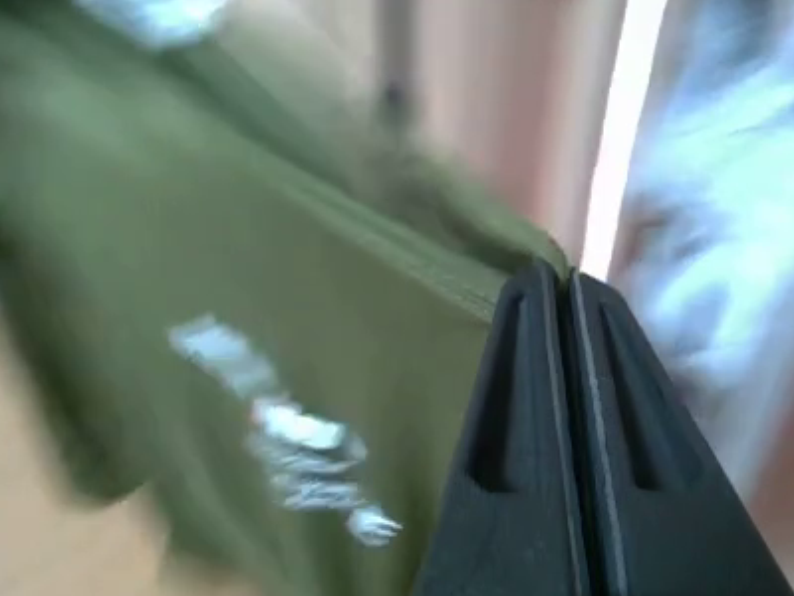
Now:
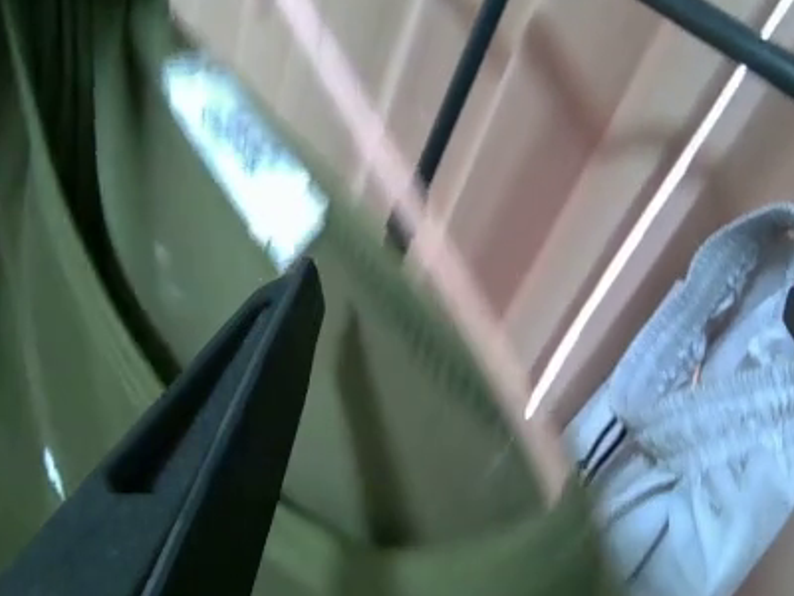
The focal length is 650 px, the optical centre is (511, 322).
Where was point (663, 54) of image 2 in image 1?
out of view
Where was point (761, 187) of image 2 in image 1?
out of view
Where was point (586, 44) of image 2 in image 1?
out of view
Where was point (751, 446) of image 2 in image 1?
[776, 146]
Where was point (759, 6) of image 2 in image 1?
out of view
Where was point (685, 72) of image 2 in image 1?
out of view
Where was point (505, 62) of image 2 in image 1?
out of view
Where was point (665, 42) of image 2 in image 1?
out of view
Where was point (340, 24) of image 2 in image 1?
out of view
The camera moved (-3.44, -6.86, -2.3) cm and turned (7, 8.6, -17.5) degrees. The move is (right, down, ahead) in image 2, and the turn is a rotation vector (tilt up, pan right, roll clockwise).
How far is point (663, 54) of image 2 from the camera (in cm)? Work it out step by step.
In image 1: out of view, so can't triangulate
Estimated depth ≈ 57.6 cm
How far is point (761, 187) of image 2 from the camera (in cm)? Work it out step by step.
In image 1: out of view, so can't triangulate
Estimated depth ≈ 57.1 cm
